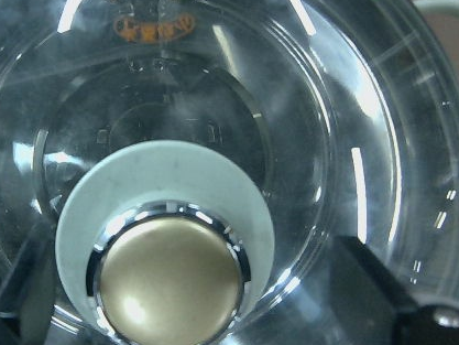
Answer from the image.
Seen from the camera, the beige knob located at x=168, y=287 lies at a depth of 5.3 inches.
